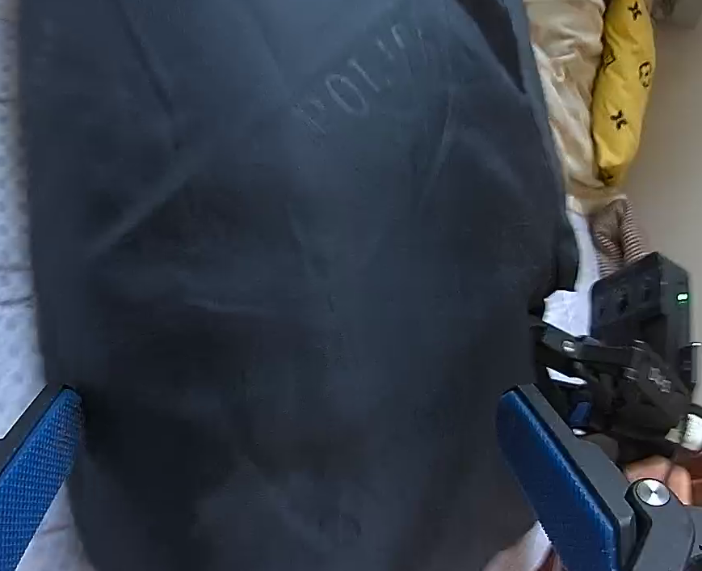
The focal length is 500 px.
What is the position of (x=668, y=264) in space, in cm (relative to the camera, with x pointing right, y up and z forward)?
(20.6, 0.9, 27.3)

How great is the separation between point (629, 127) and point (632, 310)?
1.607 feet

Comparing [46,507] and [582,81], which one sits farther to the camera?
[582,81]

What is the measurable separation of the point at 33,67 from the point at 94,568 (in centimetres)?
13.8

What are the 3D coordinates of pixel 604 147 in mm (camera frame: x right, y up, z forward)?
(382, 193, 648)

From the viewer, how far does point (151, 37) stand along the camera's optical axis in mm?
93

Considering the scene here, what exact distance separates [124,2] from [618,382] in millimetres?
256

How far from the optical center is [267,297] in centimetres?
10.6

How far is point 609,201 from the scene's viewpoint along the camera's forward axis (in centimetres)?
73.4

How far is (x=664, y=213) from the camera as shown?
0.832m

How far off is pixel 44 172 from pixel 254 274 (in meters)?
0.059

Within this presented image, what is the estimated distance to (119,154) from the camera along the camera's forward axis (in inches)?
3.79

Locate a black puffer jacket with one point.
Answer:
[287,151]

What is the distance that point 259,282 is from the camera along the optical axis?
0.346 ft

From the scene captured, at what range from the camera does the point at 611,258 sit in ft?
2.306

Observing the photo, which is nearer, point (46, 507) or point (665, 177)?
point (46, 507)

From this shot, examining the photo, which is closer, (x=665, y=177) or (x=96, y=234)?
(x=96, y=234)

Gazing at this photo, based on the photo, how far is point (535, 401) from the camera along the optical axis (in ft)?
0.343

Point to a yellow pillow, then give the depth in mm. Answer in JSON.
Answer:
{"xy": [623, 78], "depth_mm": 624}
